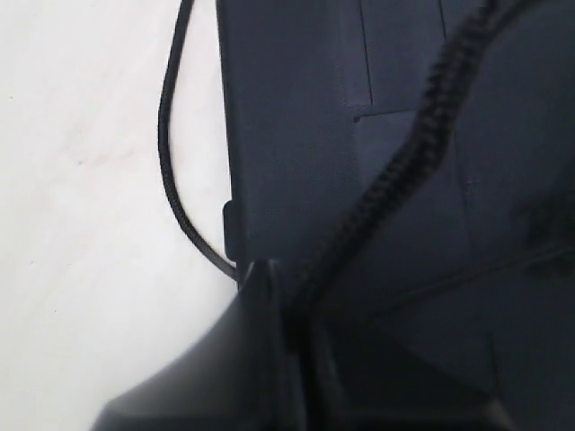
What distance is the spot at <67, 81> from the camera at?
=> 0.293 m
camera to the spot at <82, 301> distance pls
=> 0.281 m
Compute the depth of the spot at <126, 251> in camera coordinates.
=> 0.280 m
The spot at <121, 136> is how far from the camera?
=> 0.285 m
